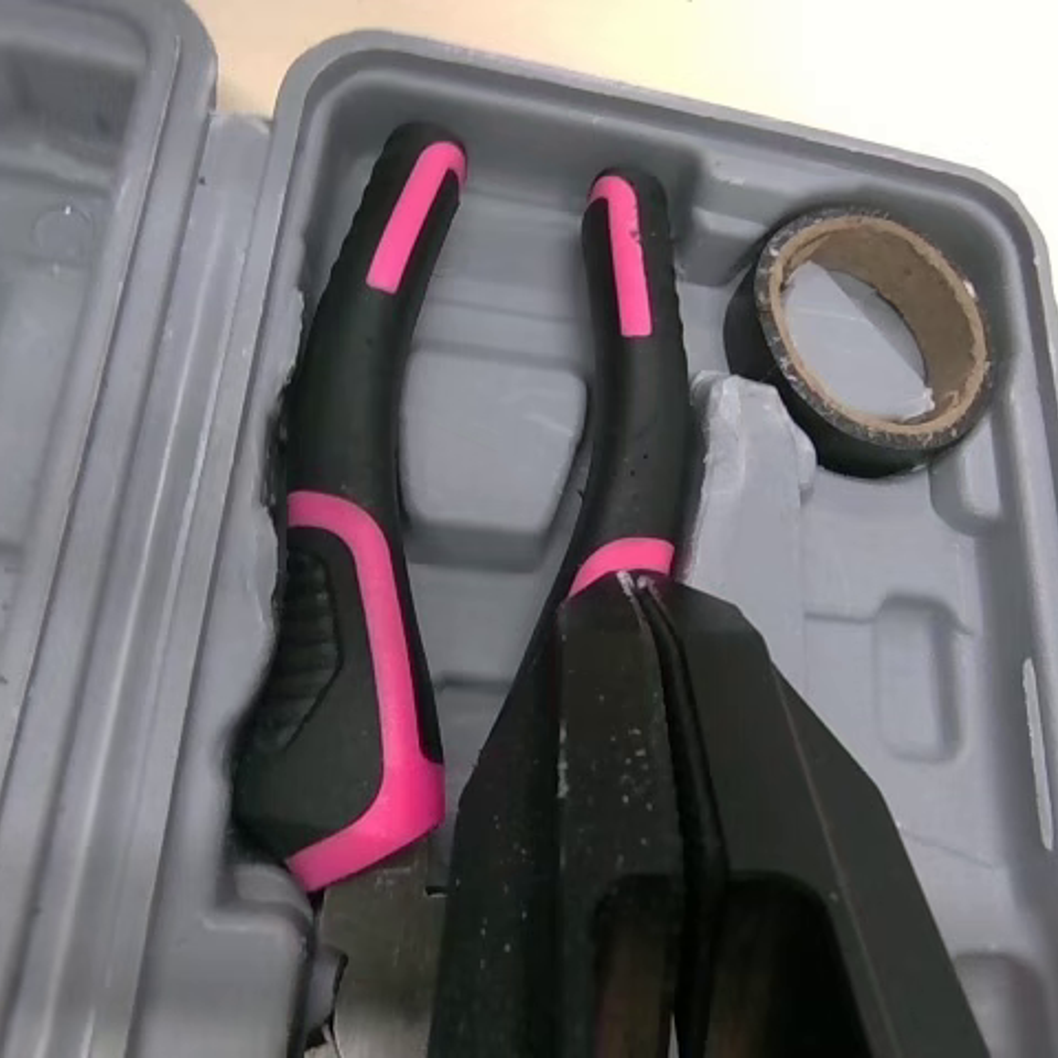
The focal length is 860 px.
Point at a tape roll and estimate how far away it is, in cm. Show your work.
Location: (860, 243)
Edge pixels: (768, 238), (959, 439)
Size in the image = sqrt((959 - 768)^2 + (439 - 238)^2) = 277 px
Real size ≈ 4.2 cm
Depth = focal length * real size / size in the image = 860 * 4.2 / 277 = 13.0 cm
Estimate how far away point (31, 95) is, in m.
0.11
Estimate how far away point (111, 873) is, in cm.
8.3
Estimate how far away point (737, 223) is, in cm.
13.1
